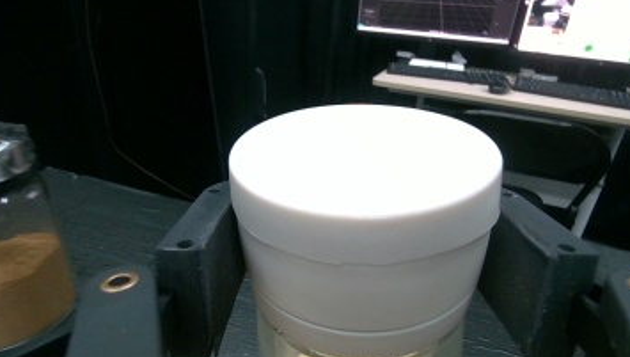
For this image, determine the depth of point 600,50. 1.39 meters
How far is the jar at 364,233 from point 380,6? 1.79 meters
Which is the more distant of point 441,15 and the jar at 364,233? point 441,15
